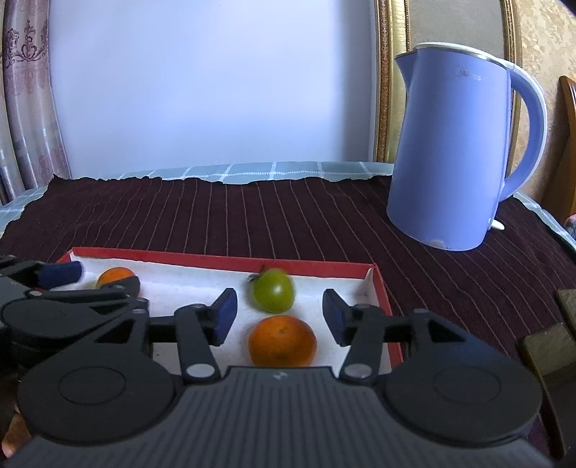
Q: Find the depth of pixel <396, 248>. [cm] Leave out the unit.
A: 28.2
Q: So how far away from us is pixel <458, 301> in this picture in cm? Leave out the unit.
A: 20.4
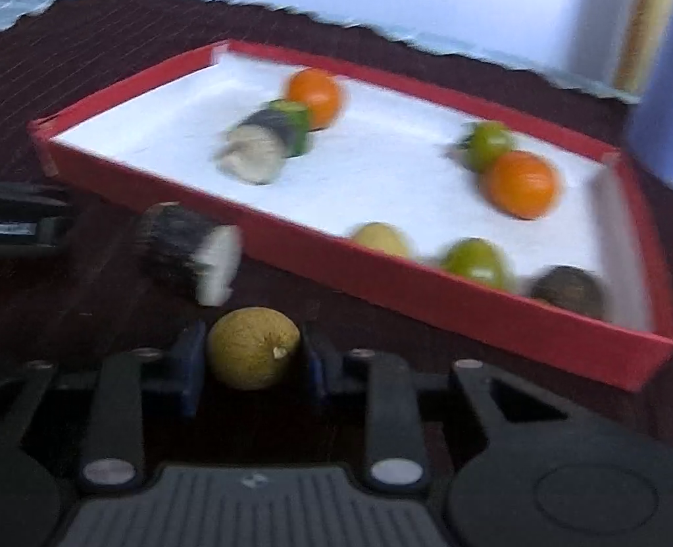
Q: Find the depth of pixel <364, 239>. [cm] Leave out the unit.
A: 20.3
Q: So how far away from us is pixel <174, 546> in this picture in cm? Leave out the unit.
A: 4.6
